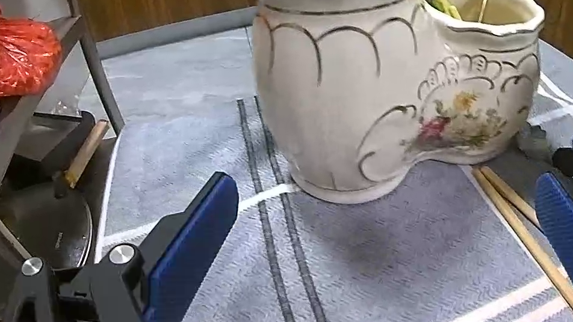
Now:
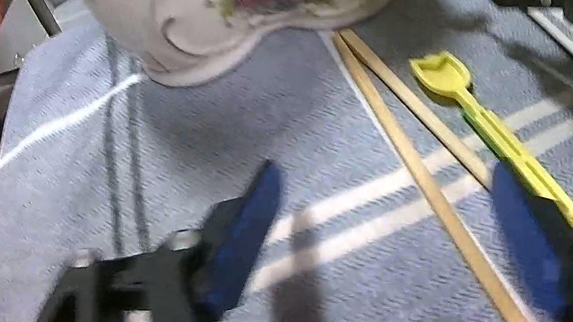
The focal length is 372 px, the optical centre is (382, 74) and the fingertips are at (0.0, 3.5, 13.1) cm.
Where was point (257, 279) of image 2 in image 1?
out of view
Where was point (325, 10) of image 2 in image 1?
[473, 150]
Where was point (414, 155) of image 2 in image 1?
[551, 266]
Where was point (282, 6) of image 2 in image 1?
[442, 145]
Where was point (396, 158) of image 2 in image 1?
[538, 268]
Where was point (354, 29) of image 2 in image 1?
[490, 166]
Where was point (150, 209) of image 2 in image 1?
[331, 312]
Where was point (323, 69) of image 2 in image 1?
[471, 199]
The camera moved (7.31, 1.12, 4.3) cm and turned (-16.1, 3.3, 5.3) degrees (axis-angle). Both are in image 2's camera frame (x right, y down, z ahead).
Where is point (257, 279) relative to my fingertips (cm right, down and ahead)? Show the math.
Same point in image 1: out of view, so can't triangulate
Estimated depth ~ 11.1 cm
Right of the camera ~ -4.4 cm
Down from the camera ~ 7.2 cm
Offset = (right, down, depth) - fingertips = (-4.4, 7.2, 11.1) - (0.0, 3.5, 13.1) = (-4.4, 3.7, -2.0) cm
Between the fingers? no
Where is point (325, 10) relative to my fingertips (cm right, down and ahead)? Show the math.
Same point in image 1: (473, 150)
Lens distortion: small
With the camera's turn undone = (473, 150) rotated by (16.1, -3.3, -5.3) degrees = (451, 37)
Parallax in x = 451 - 325 = 126 px
Pixels from centre = 451 - 382 = 69 px
Depth = (focal length * move right - pixels from centre * move ahead) / parallax = (372 * 7.31 - 69 * 4.3) / 126 = (2719.32 - 296.7) / 126 = 2422.62 / 126 = 19.2 cm
Right of the camera = (x - centre x) * depth / focal length = (325 - 382) * 19.2 / 372 = -2.9 cm
Down from the camera = (y - centre y) * depth / focal length = (10 - 74) * 19.2 / 372 = -3.3 cm
Offset = (right, down, depth) - fingertips = (-2.9, -3.3, 19.2) - (0.0, 3.5, 13.1) = (-2.9, -6.8, 6.1) cm
Between the fingers? no
